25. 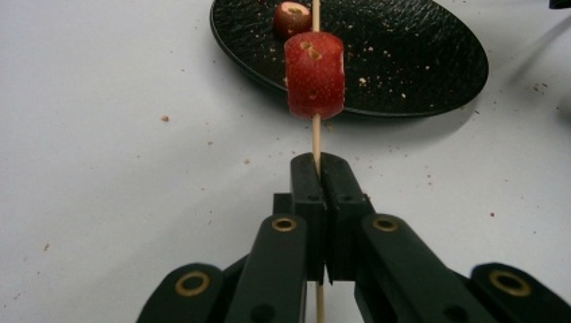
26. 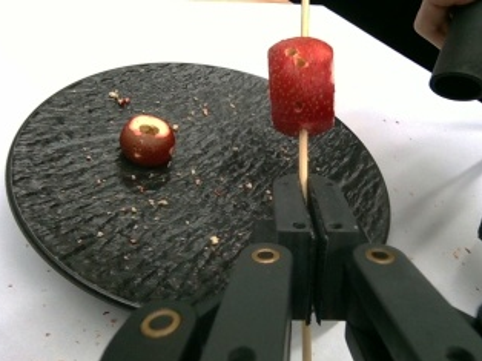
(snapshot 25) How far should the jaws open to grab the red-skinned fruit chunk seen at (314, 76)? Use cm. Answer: About 1.7 centimetres.
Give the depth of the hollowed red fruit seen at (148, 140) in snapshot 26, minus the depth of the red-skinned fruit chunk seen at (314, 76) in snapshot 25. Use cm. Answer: 9.4 centimetres.
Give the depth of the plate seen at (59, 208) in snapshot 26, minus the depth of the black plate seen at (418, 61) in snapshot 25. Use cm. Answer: -7.6 centimetres.
